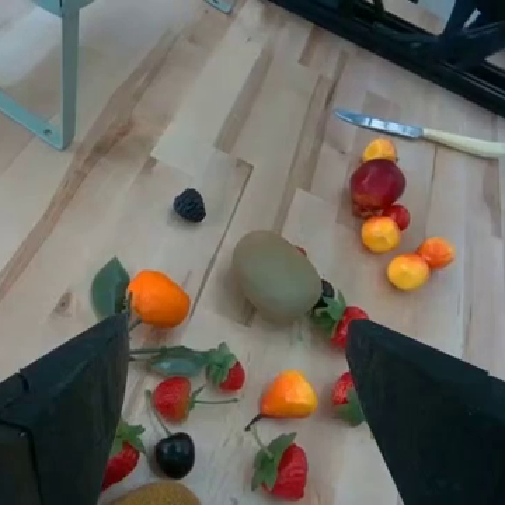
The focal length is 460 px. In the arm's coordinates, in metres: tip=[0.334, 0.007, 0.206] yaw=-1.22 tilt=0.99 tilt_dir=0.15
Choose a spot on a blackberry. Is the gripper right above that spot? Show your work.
Blackberry: pixel (188, 206)
Spot straight below the gripper: (125, 469)
Gap right in the image ≈ 0.030 m
Gap up in the image ≈ 0.190 m
Image right, in the arm's axes = (cos(yaw), sin(yaw)) = (cos(-1.22), sin(-1.22)) = (0.344, -0.939)
Image up, in the arm's axes = (-sin(yaw), cos(yaw)) = (0.939, 0.344)
Move = gap right · image right + gap up · image up = 0.030 · (0.344, -0.939) + 0.190 · (0.939, 0.344) = (0.189, 0.037) m
New position = tip + move = (0.334, 0.007) + (0.189, 0.037) = (0.523, 0.044) m
Length of the move = √(0.189² + 0.037²) = 0.193 m
Lined up (within 0.02 m)? 0.193 ≥ 0.02, so no
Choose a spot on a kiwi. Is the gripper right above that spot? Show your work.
Kiwi: pixel (277, 274)
Spot straight below the gripper: (125, 469)
Gap right in the image ≈ 0.090 m
Gap up in the image ≈ 0.127 m
Image right, in the arm's axes = (cos(yaw), sin(yaw)) = (cos(-1.22), sin(-1.22)) = (0.344, -0.939)
Image up, in the arm's axes = (-sin(yaw), cos(yaw)) = (0.939, 0.344)
Move = gap right · image right + gap up · image up = 0.090 · (0.344, -0.939) + 0.127 · (0.939, 0.344) = (0.150, -0.041) m
New position = tip + move = (0.334, 0.007) + (0.150, -0.041) = (0.484, -0.034) m
Length of the move = √(0.150² + (-0.041)²) = 0.156 m
Lined up (within 0.02 m)? 0.156 ≥ 0.02, so no
